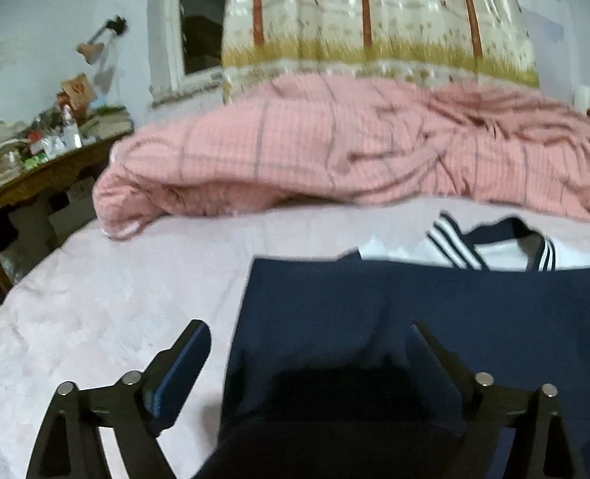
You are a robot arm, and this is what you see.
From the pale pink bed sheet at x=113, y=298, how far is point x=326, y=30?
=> About 108.3 cm
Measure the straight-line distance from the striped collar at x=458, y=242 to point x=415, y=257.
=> About 5.2 cm
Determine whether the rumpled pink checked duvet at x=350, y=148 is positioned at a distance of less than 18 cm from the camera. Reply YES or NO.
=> NO
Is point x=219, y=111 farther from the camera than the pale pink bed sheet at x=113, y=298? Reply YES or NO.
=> YES
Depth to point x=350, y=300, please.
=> About 18.2 cm
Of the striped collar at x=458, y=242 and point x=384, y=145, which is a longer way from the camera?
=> Point x=384, y=145
